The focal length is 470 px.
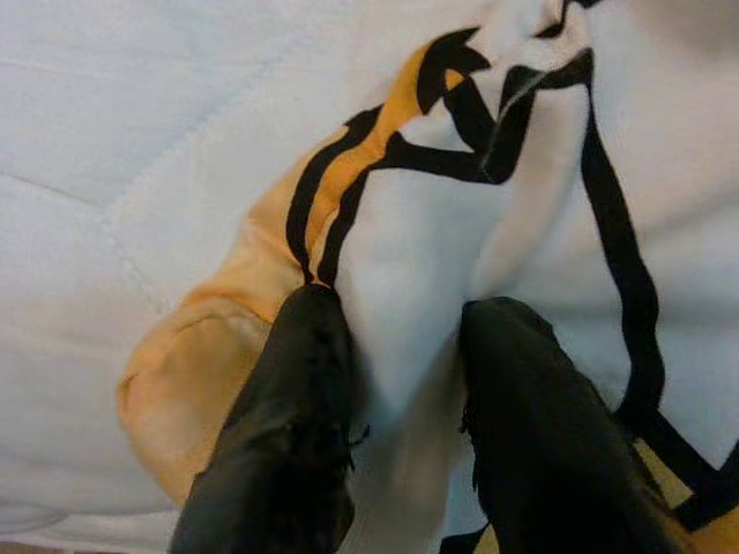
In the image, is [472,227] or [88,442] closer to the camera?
[472,227]

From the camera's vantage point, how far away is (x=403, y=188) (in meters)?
0.082

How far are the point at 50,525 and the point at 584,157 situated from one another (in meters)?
0.207

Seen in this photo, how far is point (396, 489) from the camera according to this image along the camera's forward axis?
0.088 metres

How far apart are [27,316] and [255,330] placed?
0.066m

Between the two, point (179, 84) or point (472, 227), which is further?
point (179, 84)

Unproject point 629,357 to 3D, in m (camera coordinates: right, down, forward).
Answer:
(0.050, 0.016, 0.090)

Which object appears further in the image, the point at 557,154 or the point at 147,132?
the point at 147,132

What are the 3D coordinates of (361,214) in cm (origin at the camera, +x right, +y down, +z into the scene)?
(-0.1, -1.1, 8.4)

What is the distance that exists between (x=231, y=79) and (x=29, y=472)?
0.399ft

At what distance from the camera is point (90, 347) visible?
11.5 cm

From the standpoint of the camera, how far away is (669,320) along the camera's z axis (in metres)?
0.087

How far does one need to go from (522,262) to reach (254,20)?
78 mm

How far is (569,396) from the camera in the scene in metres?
0.064

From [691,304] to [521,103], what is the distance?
4.8cm

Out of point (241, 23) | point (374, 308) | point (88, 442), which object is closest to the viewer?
point (374, 308)

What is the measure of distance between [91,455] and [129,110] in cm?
9.2

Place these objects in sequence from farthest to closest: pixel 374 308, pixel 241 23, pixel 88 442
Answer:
pixel 88 442 > pixel 241 23 > pixel 374 308

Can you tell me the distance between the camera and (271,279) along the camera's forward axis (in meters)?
0.095

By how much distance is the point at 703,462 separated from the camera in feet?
0.287

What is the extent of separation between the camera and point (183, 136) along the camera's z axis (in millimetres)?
108

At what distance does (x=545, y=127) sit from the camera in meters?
0.082

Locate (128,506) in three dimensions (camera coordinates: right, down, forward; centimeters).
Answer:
(-7.4, 7.1, 14.4)
